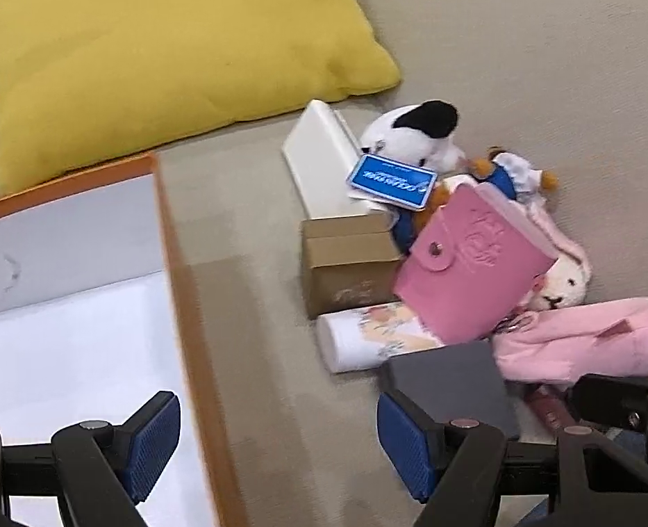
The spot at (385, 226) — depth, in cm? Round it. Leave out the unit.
34
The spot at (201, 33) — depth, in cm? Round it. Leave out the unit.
48
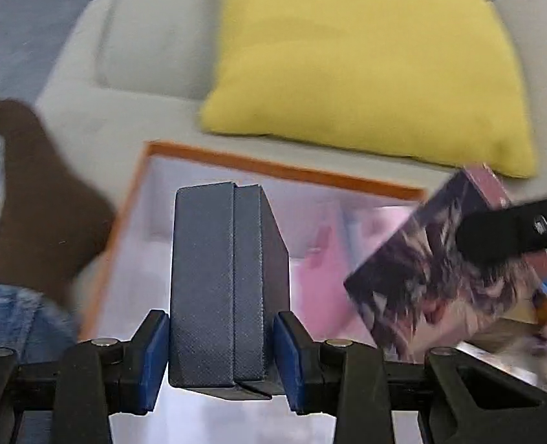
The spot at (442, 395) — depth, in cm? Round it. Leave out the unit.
8
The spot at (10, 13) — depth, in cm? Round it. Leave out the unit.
145
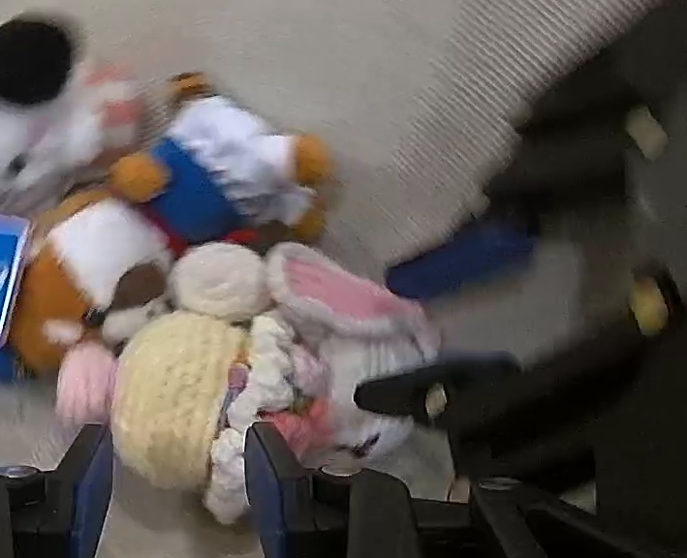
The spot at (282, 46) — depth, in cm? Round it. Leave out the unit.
27
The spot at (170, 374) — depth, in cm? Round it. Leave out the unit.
20
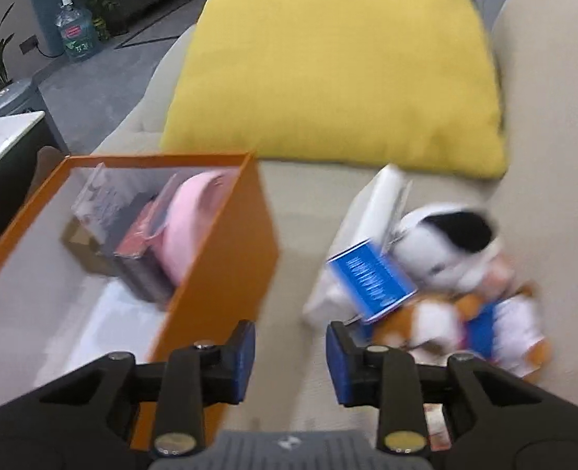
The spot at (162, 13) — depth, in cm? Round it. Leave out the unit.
293
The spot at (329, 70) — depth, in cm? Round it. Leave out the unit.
44
